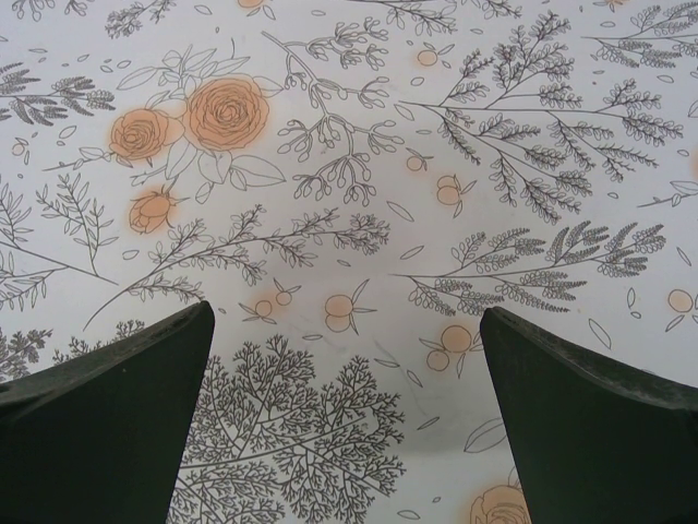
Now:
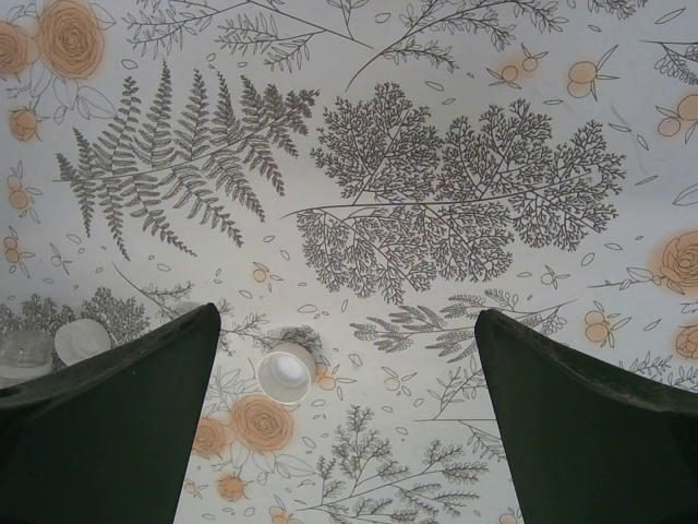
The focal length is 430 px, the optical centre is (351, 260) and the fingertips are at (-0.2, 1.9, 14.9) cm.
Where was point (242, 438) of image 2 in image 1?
out of view
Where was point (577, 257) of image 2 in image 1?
out of view
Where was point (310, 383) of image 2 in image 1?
out of view
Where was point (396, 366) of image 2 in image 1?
out of view
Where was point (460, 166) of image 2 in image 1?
[213, 416]
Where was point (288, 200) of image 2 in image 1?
out of view
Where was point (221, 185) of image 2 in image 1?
out of view
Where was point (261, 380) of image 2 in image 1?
out of view
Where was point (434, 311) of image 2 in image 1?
out of view
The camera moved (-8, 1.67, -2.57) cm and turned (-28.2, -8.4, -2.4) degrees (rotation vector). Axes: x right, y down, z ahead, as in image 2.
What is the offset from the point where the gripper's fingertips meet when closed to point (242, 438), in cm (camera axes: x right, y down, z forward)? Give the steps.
In image 1: out of view, so can't triangulate
Depth ≈ 26.4 cm
Right of the camera = (x − centre x) × depth / focal length = (242 − 351) × 26.4 / 430 = -6.7 cm
Down from the camera = (y − centre y) × depth / focal length = (438 − 260) × 26.4 / 430 = 10.9 cm
From the fingertips = (right, down, depth) − fingertips = (-6.7, 10.9, 26.4) − (-0.2, 1.9, 14.9) = (-6.5, 9.0, 11.5) cm
Is that point where the fingertips would close? no
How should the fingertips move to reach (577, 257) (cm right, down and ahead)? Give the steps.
In image 1: out of view, so can't triangulate
Depth ≈ 20.4 cm
Right of the camera = (x − centre x) × depth / focal length = (577 − 351) × 20.4 / 430 = 10.7 cm
Down from the camera = (y − centre y) × depth / focal length = (257 − 260) × 20.4 / 430 = -0.1 cm
From the fingertips = (right, down, depth) − fingertips = (10.7, -0.1, 20.4) − (-0.2, 1.9, 14.9) = (10.9, -2.0, 5.5) cm
Is that point where the fingertips would close? no
